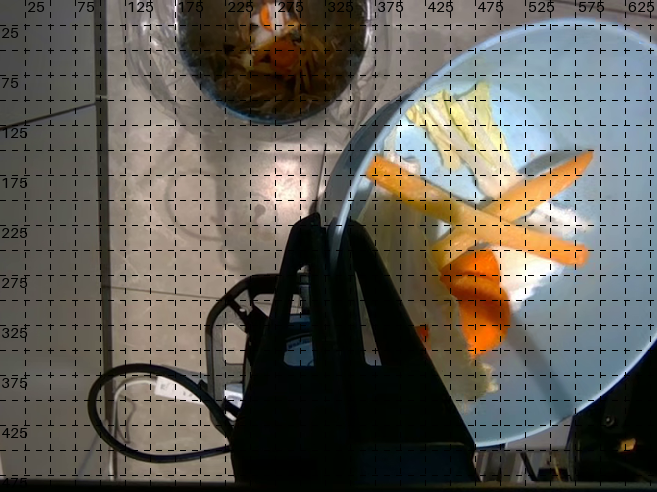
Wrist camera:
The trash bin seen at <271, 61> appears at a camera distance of 24.5 in.
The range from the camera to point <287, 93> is 22.4 in.
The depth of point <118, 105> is 27.5 in.
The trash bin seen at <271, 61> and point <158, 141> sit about 9.7 in from each other.
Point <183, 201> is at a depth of 30.7 in.
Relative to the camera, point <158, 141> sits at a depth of 28.8 in.
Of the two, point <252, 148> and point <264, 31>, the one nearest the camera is point <264, 31>.
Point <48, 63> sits 18.1 in from the camera.
